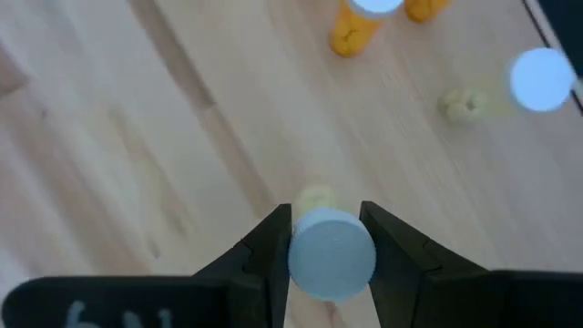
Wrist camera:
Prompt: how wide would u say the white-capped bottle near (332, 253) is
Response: 24 mm

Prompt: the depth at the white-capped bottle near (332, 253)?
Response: 82 mm

